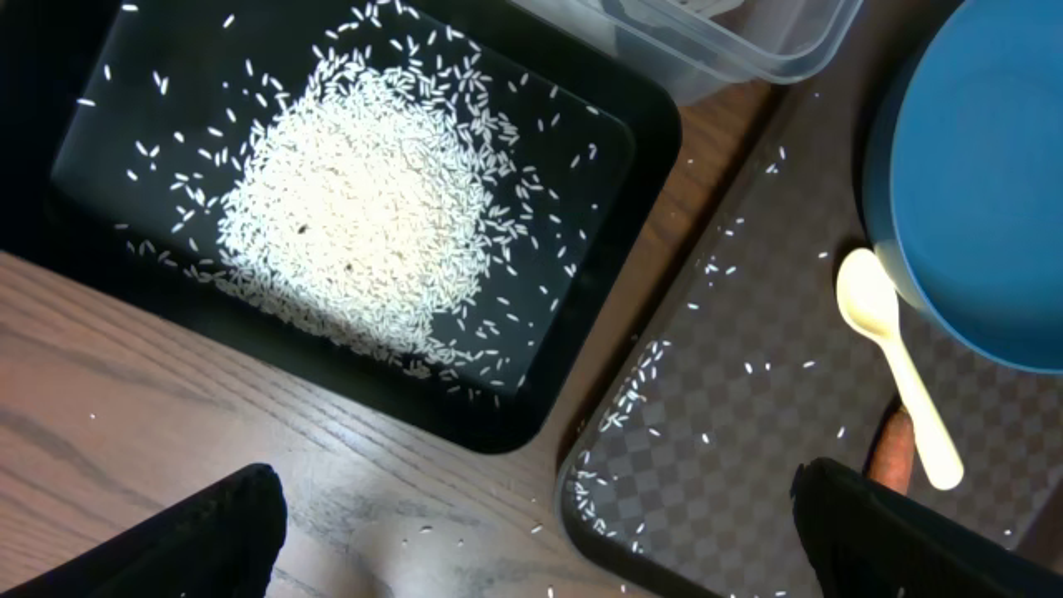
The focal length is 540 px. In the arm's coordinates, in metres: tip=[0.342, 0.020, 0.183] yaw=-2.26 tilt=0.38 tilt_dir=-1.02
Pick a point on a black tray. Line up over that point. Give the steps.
Black tray: pixel (57, 231)
Spot straight below the gripper: (487, 329)
Gap right in the image ~ -0.200 m
Gap up in the image ~ 0.049 m
Image right, in the arm's axes = (cos(yaw), sin(yaw)) = (cos(-2.26), sin(-2.26)) = (-0.636, -0.772)
Image up, in the arm's axes = (-sin(yaw), cos(yaw)) = (0.772, -0.636)
Move = gap right * image right + gap up * image up = -0.200 * (-0.636, -0.772) + 0.049 * (0.772, -0.636) = (0.165, 0.123) m
Target = tip + move = (0.342, 0.020) + (0.165, 0.123) = (0.507, 0.143) m
Distance to move = sqrt(0.165**2 + 0.123**2) = 0.206 m
Lined up already (within 0.02 m)? 0.206 >= 0.02, so no
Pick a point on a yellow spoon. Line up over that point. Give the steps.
Yellow spoon: pixel (869, 308)
Spot straight below the gripper: (487, 329)
Gap right in the image ~ 0.207 m
Gap up in the image ~ 0.011 m
Image right, in the arm's axes = (cos(yaw), sin(yaw)) = (cos(-2.26), sin(-2.26)) = (-0.636, -0.772)
Image up, in the arm's axes = (-sin(yaw), cos(yaw)) = (0.772, -0.636)
Move = gap right * image right + gap up * image up = 0.207 * (-0.636, -0.772) + 0.011 * (0.772, -0.636) = (-0.123, -0.167) m
Target = tip + move = (0.342, 0.020) + (-0.123, -0.167) = (0.219, -0.147) m
Distance to move = sqrt((-0.123)**2 + (-0.167)**2) = 0.207 m
Lined up already (within 0.02 m)? 0.207 >= 0.02, so no
